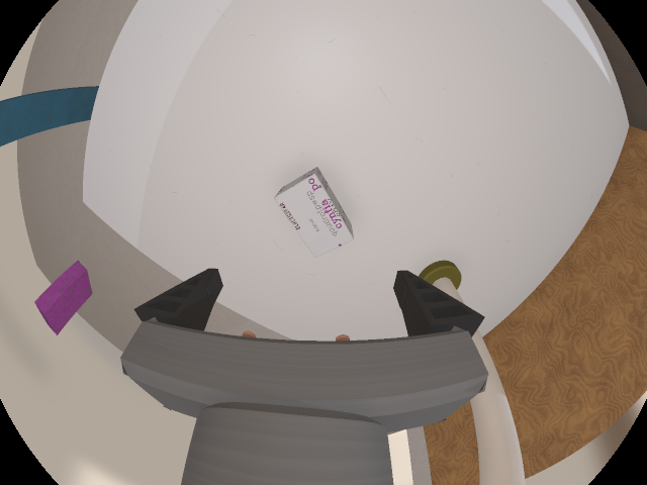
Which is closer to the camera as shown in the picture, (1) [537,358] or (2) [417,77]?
(2) [417,77]

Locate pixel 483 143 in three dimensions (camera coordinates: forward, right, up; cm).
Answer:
(25.9, 24.7, 15.2)

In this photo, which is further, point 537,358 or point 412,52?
point 537,358

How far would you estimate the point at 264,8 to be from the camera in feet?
0.584

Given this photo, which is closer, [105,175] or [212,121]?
[212,121]

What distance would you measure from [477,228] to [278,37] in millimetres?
433

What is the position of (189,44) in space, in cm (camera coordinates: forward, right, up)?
(19.7, -20.1, 29.7)

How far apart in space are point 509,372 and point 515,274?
0.830 ft

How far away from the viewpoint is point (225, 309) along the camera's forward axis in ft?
5.323

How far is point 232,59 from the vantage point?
218 millimetres

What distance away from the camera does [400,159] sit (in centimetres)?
28.5

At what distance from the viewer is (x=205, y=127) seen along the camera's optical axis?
268 millimetres

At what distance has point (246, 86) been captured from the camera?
24.0 centimetres

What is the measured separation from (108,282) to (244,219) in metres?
2.649

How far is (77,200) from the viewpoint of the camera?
1.165 meters

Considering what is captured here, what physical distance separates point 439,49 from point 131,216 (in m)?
0.615

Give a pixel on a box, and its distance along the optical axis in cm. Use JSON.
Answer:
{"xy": [315, 212], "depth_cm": 27.7}

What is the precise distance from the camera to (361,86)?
239 mm
